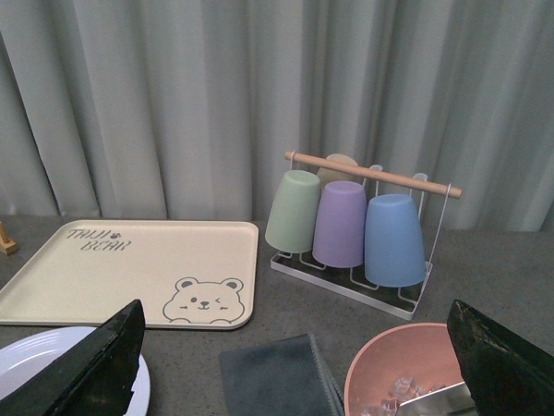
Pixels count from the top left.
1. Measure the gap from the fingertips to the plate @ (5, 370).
That's about 446 mm.
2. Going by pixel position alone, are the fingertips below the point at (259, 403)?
No.
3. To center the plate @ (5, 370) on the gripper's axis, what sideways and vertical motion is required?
Go 293 mm left and 274 mm down.
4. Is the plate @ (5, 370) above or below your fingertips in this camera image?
In the camera image, the plate @ (5, 370) is below the fingertips.
